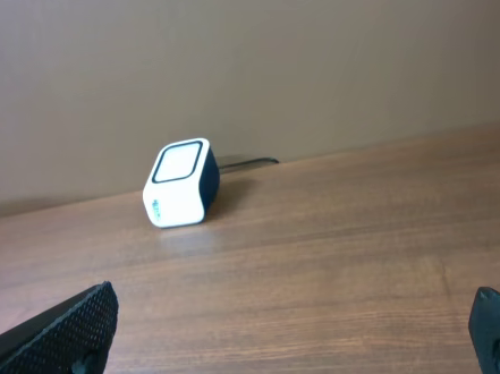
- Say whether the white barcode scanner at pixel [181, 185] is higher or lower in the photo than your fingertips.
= higher
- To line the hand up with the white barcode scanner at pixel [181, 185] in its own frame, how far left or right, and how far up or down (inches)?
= 6.2 to the left, 6.4 down
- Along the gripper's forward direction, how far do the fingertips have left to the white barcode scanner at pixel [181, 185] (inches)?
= 15.0
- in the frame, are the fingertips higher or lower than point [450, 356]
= higher
